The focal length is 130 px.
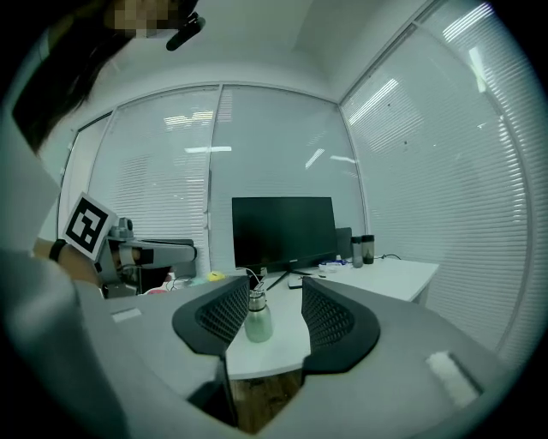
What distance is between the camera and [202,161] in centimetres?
76.6

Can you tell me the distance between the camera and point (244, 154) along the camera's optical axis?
2.752 ft

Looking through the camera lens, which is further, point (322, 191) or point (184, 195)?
point (322, 191)

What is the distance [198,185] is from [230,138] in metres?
0.411

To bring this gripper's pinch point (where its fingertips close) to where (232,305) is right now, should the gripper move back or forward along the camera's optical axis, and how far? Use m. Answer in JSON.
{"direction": "back", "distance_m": 0.021}

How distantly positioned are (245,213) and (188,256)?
486 mm

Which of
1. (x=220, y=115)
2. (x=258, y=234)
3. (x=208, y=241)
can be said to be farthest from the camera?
(x=220, y=115)

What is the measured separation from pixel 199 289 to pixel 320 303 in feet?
0.286

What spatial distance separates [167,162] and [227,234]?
670 millimetres

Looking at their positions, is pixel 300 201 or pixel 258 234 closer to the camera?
pixel 258 234

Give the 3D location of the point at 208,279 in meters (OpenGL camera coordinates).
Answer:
(-0.360, -0.355, -0.618)

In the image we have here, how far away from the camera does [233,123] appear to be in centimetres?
84.5

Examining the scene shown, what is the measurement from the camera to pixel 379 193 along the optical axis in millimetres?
859

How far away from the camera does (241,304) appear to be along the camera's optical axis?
0.097 metres

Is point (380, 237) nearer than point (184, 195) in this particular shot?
No

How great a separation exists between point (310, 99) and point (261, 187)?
1.103 m

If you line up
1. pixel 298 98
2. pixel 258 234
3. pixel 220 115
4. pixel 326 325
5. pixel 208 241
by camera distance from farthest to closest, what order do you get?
pixel 298 98 > pixel 220 115 > pixel 208 241 > pixel 258 234 > pixel 326 325

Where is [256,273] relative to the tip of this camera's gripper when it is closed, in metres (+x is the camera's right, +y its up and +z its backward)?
(-0.101, -0.302, -0.628)

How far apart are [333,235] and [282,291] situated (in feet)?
1.509

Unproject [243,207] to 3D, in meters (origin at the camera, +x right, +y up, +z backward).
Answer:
(-0.156, 0.032, -0.643)

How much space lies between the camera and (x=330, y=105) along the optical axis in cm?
108.7

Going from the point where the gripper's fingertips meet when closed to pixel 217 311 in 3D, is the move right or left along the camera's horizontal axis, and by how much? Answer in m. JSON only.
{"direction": "left", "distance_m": 0.030}

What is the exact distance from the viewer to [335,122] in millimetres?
1065

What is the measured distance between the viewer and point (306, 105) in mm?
1012

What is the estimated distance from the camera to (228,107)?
0.850 metres

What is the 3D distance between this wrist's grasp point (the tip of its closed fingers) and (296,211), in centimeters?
62.9

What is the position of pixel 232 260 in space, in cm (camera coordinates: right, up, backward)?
(-26.0, -28.6, -75.6)
